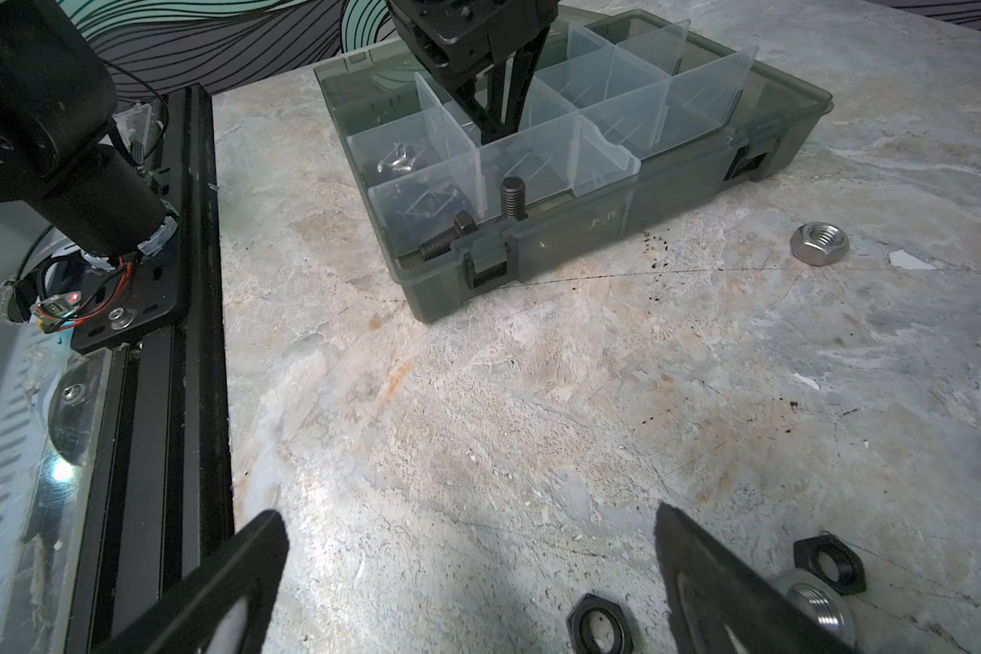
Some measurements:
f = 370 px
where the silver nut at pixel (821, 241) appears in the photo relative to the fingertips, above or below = above
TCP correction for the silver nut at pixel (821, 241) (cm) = right 21, up 3
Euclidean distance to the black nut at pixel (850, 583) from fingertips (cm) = 16
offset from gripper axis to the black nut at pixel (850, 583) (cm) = right 14, down 6
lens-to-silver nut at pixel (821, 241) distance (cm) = 22
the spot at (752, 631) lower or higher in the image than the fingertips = lower
